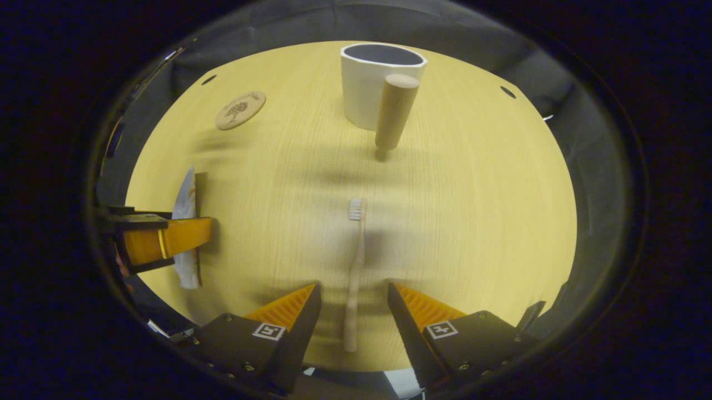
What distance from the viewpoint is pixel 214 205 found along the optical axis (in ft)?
0.503

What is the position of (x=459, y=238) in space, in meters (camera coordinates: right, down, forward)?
(0.097, 0.036, 0.148)

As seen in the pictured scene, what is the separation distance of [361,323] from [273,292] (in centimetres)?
9.2

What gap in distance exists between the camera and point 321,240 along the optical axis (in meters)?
0.151

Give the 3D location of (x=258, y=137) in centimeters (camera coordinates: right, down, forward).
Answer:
(-11.1, -8.5, 16.6)

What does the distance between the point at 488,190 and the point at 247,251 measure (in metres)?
0.259

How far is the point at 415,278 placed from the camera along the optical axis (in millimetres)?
144

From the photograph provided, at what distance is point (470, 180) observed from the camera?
158 millimetres

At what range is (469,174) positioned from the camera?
0.524ft

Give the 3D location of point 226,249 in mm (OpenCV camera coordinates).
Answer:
(-137, 54, 146)

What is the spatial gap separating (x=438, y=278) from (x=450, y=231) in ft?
0.168

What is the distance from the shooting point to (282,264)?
0.146 m

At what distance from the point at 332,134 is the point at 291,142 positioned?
43 millimetres

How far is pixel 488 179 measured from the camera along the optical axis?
15.8cm

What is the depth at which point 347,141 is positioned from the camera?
165mm

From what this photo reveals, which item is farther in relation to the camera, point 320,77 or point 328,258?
point 320,77

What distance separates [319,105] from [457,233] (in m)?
0.214

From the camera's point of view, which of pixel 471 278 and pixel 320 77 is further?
pixel 320 77

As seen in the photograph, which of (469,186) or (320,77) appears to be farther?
(320,77)

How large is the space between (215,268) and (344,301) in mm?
149

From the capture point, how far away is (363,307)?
0.142m
